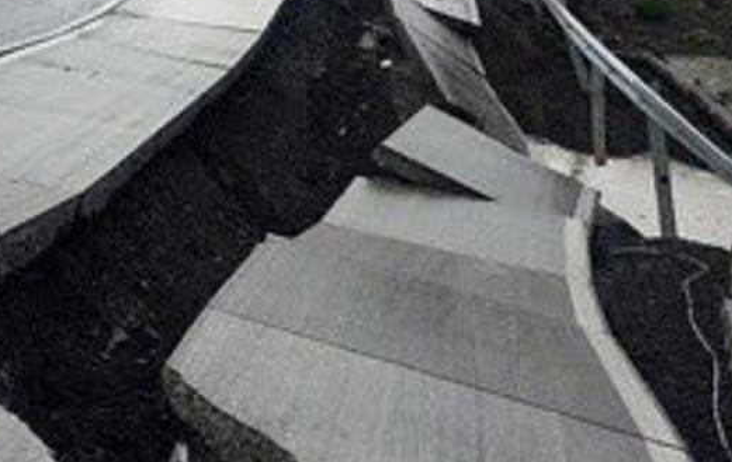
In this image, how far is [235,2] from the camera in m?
17.6

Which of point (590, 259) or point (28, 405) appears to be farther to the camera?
point (590, 259)

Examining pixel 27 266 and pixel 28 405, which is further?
pixel 27 266

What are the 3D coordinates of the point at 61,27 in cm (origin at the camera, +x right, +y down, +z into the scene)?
(-298, -199, 1490)

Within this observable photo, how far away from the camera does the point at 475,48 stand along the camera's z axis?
67.2 feet

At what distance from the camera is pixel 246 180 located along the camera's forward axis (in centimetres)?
1158

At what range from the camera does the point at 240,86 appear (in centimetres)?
1365

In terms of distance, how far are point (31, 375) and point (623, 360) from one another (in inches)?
108

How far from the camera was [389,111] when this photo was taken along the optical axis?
15202 millimetres

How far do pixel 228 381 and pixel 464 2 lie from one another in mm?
15874

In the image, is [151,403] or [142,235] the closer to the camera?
[151,403]

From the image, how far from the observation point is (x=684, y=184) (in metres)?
17.2

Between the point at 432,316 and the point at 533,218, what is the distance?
2.72 metres

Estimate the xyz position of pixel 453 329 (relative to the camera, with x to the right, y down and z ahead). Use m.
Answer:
(0.41, 0.46, 7.27)

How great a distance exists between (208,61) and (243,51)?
0.70 metres

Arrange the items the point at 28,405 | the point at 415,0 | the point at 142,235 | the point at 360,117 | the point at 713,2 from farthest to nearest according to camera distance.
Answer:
the point at 713,2 > the point at 415,0 > the point at 360,117 > the point at 142,235 > the point at 28,405

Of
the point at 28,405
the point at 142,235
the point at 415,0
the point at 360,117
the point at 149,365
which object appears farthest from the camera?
the point at 415,0

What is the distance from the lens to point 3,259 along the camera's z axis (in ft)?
23.7

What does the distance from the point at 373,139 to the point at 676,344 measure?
6195mm

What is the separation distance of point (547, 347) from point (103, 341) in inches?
83.2

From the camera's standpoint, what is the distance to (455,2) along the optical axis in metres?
21.1

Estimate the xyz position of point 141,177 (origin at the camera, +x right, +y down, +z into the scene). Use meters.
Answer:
(-1.44, -0.34, 9.81)

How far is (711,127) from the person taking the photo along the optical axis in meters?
21.7
